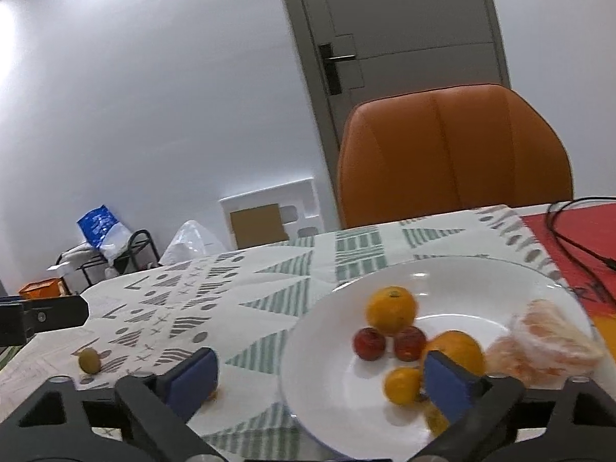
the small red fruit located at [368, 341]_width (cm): 2.4
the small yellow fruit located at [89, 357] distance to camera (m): 0.338
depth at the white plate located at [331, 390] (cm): 24.6
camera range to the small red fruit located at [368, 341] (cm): 26.7
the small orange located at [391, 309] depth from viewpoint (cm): 28.0
